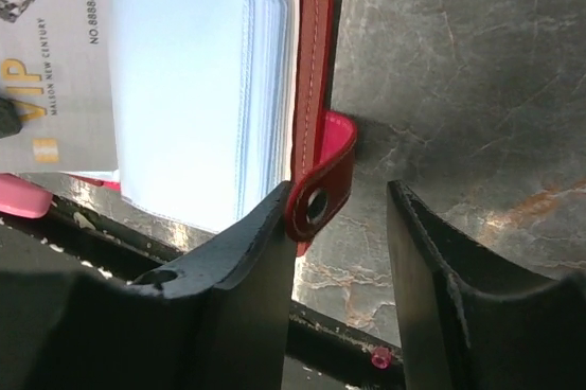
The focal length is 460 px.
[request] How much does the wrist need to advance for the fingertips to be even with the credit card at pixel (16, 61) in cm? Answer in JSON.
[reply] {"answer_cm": 4.4}
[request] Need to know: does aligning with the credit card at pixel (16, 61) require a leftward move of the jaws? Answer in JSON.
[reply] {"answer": true}
